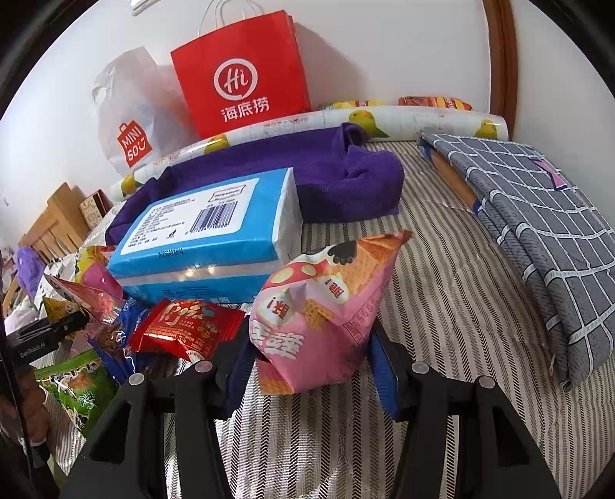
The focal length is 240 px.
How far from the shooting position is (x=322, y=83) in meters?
0.407

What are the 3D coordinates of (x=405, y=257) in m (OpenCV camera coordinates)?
(0.070, -0.003, 0.169)

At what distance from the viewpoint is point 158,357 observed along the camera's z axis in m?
0.127

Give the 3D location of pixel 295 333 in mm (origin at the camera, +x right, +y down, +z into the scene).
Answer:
(-6, 27, 85)

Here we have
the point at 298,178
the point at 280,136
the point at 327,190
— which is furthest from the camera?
the point at 280,136

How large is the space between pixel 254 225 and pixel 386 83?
497mm

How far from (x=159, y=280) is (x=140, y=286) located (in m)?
0.029

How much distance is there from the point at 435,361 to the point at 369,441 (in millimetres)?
57

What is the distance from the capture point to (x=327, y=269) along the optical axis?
0.311 ft

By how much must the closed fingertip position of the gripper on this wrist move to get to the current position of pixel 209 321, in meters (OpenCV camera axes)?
(-0.064, 0.001, 0.003)

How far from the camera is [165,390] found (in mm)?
61

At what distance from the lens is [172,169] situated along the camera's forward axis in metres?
0.362

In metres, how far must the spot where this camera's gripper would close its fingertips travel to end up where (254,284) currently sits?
0.046

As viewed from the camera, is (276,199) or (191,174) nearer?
(276,199)

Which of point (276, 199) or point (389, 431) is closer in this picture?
point (389, 431)

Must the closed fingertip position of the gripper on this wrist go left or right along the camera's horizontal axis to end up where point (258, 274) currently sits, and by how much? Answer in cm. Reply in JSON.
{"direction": "left", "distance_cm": 3.3}

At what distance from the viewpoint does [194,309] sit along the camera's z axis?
5.31 inches

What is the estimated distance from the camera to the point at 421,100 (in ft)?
1.211

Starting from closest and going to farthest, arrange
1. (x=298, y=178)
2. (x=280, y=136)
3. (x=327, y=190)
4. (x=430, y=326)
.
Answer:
(x=430, y=326), (x=327, y=190), (x=298, y=178), (x=280, y=136)

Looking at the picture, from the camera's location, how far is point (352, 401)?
10.6cm

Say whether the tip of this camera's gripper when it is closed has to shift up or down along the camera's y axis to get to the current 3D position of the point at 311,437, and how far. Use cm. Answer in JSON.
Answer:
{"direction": "down", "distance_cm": 5.2}

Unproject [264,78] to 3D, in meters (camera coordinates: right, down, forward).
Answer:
(-0.084, -0.317, 0.316)

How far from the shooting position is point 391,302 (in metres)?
0.145

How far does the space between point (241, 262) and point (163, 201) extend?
0.419 ft

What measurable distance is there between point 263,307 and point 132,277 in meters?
0.137

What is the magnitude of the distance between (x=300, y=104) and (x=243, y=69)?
0.411 ft

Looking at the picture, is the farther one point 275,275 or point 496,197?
point 496,197
